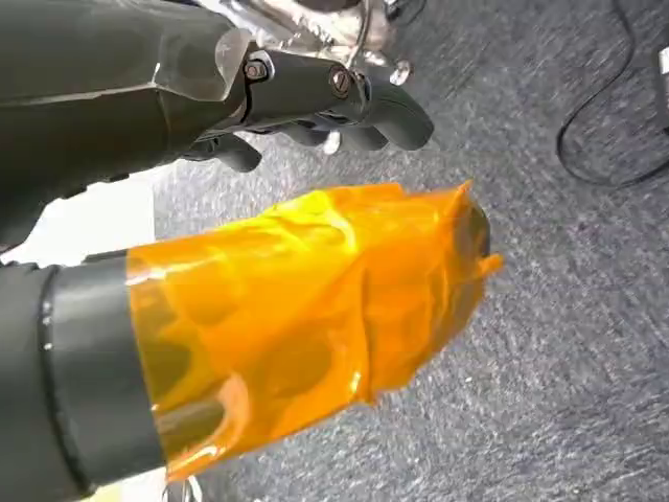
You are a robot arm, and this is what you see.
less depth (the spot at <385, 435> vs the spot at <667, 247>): The spot at <667, 247>.
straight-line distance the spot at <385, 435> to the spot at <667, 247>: 350 millimetres.
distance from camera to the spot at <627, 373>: 373 millimetres.
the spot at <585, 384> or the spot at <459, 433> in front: The spot at <585, 384>.
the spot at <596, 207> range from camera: 409 millimetres.
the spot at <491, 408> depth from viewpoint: 453 millimetres.
